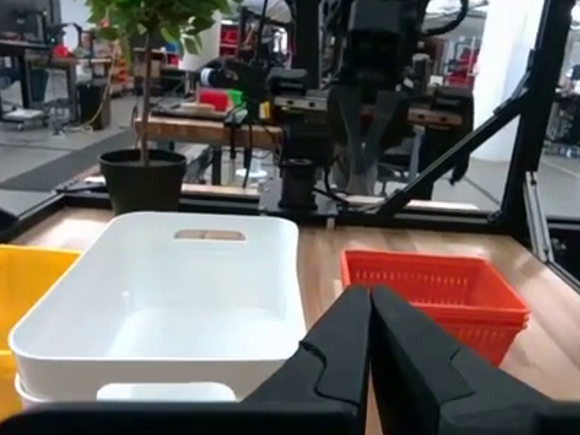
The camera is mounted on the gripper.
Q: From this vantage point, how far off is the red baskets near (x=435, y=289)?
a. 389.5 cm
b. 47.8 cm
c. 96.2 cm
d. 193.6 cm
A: b
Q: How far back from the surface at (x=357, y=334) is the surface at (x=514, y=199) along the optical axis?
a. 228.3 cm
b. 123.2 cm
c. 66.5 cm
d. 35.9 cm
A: c
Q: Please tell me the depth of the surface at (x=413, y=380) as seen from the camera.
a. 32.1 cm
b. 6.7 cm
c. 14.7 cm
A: b
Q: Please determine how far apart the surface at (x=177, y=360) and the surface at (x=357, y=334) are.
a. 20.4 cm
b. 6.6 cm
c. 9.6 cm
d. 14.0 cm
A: d
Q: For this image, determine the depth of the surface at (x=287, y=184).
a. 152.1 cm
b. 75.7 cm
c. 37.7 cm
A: b
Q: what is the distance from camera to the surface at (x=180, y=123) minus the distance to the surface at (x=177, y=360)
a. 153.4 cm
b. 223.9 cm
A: a
